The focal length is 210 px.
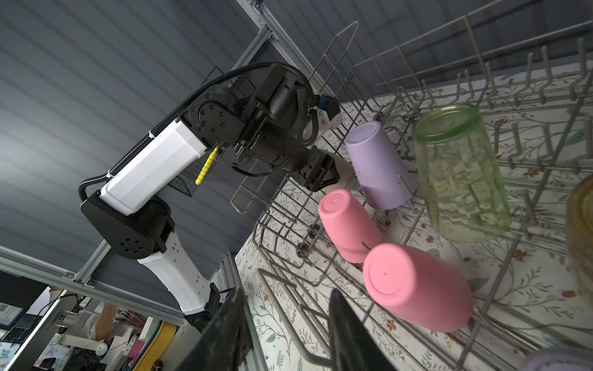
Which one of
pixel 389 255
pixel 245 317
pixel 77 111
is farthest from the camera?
pixel 77 111

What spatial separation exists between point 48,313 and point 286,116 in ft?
3.515

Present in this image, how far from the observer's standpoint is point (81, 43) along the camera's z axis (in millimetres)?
569

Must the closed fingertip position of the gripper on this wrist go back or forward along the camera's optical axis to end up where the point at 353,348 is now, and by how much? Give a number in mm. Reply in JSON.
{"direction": "back", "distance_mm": 29}

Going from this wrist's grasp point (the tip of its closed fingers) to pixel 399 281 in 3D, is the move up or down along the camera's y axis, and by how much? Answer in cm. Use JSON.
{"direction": "down", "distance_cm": 3.6}

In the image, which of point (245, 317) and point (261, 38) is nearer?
point (245, 317)

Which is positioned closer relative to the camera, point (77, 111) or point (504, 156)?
point (504, 156)

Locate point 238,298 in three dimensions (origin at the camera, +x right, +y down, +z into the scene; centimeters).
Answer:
(-2.0, 4.4, 8.5)

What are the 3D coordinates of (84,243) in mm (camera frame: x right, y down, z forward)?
(-643, 182, 657)

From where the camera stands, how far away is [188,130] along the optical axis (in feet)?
0.913

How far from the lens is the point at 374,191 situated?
0.346 m

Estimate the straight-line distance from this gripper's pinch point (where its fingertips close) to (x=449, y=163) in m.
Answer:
0.215

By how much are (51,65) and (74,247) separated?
19.38 inches

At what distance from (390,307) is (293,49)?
81.4 centimetres

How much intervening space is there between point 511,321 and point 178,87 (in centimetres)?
86.6

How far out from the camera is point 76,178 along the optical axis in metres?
0.619

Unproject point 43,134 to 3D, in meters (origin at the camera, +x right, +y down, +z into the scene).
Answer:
(-0.676, -0.121, 0.574)

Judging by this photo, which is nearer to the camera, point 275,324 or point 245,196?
point 275,324

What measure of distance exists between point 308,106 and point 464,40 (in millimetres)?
395

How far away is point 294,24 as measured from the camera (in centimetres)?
69.2

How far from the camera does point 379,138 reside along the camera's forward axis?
12.31 inches

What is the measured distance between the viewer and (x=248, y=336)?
0.475 metres

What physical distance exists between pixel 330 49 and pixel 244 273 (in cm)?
73.9

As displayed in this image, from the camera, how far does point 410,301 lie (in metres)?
0.191

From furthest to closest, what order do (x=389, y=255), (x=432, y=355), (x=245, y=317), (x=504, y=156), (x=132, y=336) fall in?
(x=132, y=336) → (x=504, y=156) → (x=432, y=355) → (x=389, y=255) → (x=245, y=317)

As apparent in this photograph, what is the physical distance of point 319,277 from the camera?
1.476ft

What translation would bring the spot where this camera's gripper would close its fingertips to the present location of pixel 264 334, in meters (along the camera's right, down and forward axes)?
(-0.052, 0.276, 0.382)
